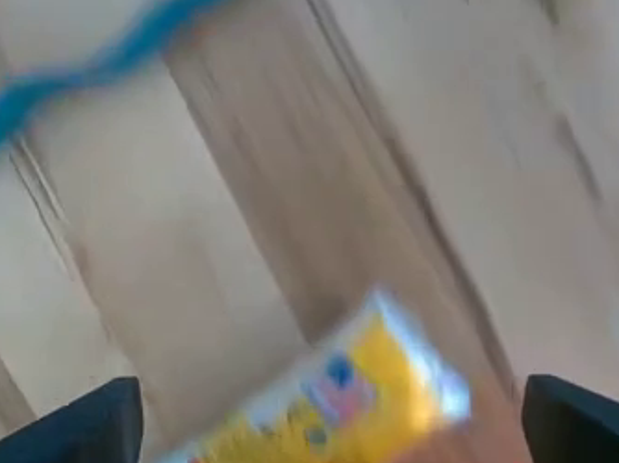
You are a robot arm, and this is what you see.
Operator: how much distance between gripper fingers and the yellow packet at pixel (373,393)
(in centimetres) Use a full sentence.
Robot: The yellow packet at pixel (373,393) is located 2.4 cm from the end effector's fingertips.
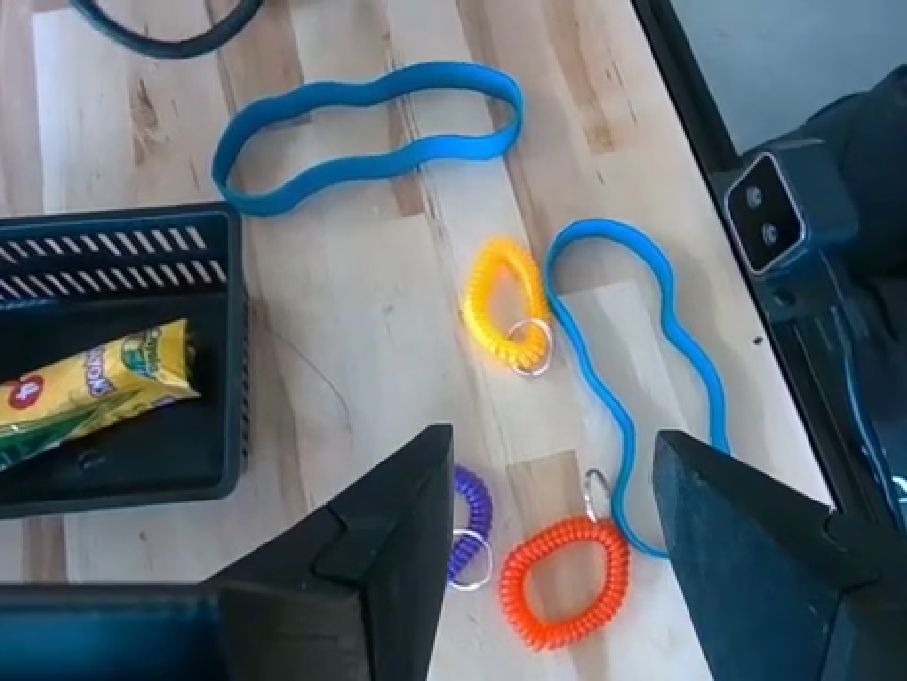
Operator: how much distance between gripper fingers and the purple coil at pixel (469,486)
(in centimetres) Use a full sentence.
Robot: The purple coil at pixel (469,486) is located 15.8 cm from the end effector's fingertips.
